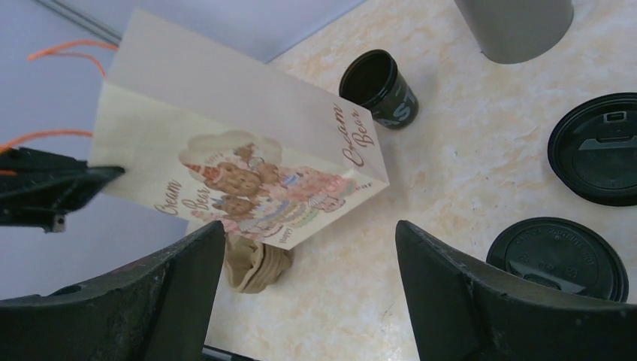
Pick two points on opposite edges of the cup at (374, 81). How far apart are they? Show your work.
Real size: about 12.1 cm
Endpoints: (350, 64), (417, 111)
Size in the image = sqrt((417 - 350)^2 + (111 - 64)^2) = 82 px
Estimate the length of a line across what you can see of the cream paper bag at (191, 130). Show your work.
Real size: about 26.4 cm
Endpoints: (101, 92), (360, 202)
Size in the image = sqrt((360 - 101)^2 + (202 - 92)^2) = 281 px
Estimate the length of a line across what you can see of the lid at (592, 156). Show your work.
Real size: about 9.2 cm
Endpoints: (592, 100), (592, 201)
Size in the image = 201 - 100 = 101 px
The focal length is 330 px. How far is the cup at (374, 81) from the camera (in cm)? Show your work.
Distance from the camera = focal length * real size / size in the image = 330 * 12.1 / 82 = 48.7 cm
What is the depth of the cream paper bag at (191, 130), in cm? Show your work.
Distance from the camera = focal length * real size / size in the image = 330 * 26.4 / 281 = 31.0 cm
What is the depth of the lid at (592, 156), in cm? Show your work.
Distance from the camera = focal length * real size / size in the image = 330 * 9.2 / 101 = 30.1 cm
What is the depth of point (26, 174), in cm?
28.0
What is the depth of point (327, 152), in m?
0.32
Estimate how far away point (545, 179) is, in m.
0.35
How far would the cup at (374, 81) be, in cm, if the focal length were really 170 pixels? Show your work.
Distance from the camera = focal length * real size / size in the image = 170 * 12.1 / 82 = 25.1 cm
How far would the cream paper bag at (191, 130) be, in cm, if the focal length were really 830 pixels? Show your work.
Distance from the camera = focal length * real size / size in the image = 830 * 26.4 / 281 = 78.0 cm
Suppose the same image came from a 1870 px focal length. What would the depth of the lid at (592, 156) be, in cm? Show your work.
Distance from the camera = focal length * real size / size in the image = 1870 * 9.2 / 101 = 170.3 cm
